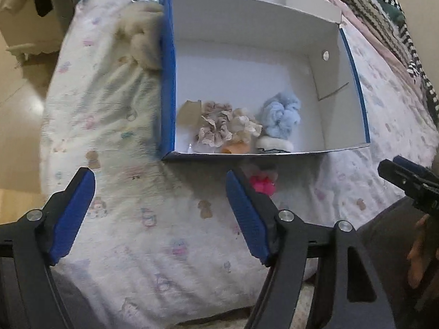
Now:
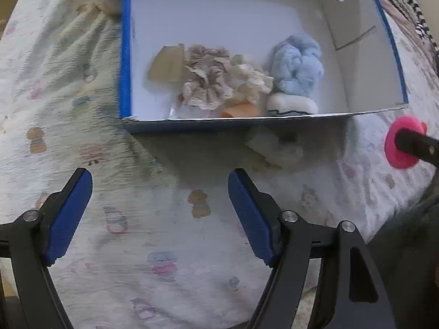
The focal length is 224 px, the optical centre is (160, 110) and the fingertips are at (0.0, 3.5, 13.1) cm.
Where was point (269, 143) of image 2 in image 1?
[254, 171]
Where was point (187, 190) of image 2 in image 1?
[197, 199]
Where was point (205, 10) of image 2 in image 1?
[217, 72]
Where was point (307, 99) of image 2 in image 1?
[285, 141]
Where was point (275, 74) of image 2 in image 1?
[263, 123]
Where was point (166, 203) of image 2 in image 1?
[183, 207]
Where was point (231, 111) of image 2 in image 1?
[230, 148]
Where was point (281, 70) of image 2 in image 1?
[267, 121]
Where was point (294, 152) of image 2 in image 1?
[272, 179]
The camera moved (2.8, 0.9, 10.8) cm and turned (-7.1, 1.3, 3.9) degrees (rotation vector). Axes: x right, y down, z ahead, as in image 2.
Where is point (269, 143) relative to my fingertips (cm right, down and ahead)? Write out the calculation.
In image 1: (254, 171)
Lens distortion: too large to triangulate
Depth ≈ 21.2 cm
Right of the camera ≈ 11.4 cm
Down from the camera ≈ 3.5 cm
From the fingertips = (right, down, depth) − fingertips = (11.4, 3.5, 21.2) − (0.0, 3.5, 13.1) = (11.4, 0.0, 8.1) cm
Between the fingers? no
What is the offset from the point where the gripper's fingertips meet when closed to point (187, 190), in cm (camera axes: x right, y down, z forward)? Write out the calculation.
In image 1: (197, 199)
Lens distortion: too large to triangulate
Depth ≈ 20.2 cm
Right of the camera ≈ 2.6 cm
Down from the camera ≈ 7.6 cm
From the fingertips = (right, down, depth) − fingertips = (2.6, 7.6, 20.2) − (0.0, 3.5, 13.1) = (2.6, 4.1, 7.1) cm
Between the fingers? no
